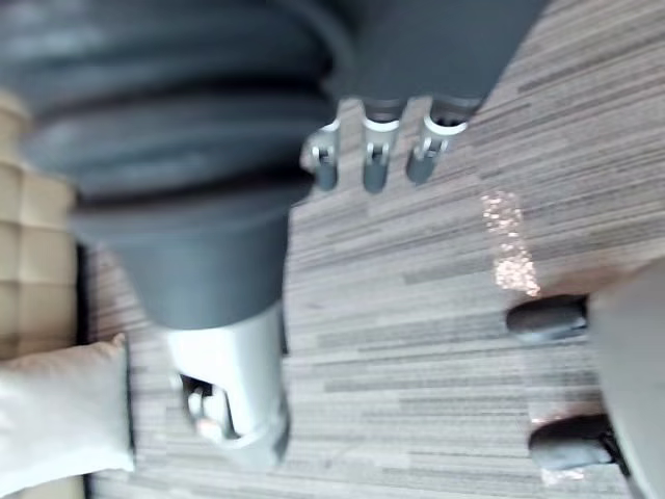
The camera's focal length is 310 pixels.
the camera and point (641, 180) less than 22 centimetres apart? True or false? false
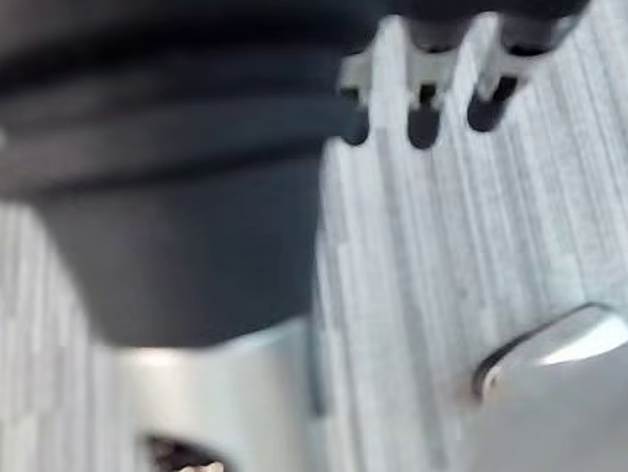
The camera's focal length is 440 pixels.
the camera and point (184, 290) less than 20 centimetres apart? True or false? true
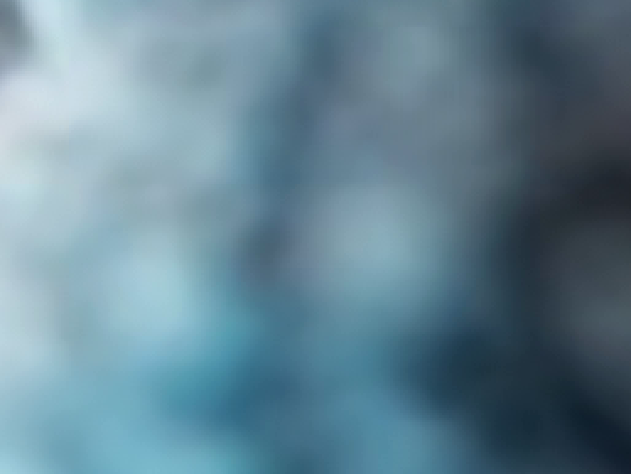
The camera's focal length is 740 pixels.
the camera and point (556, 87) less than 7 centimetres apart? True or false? true
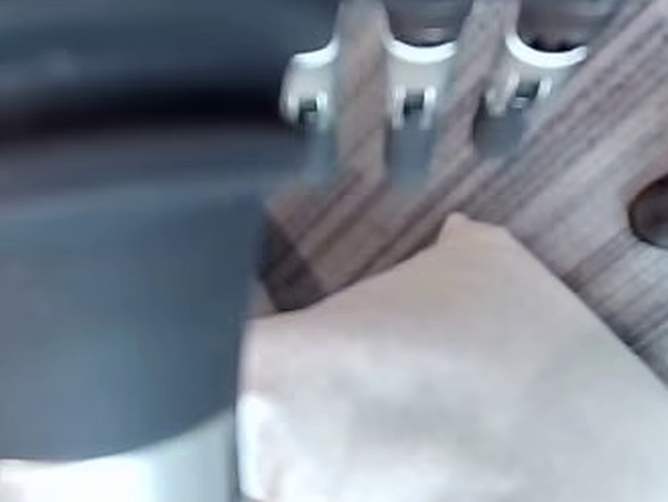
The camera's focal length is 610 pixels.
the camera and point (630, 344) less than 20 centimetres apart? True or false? false
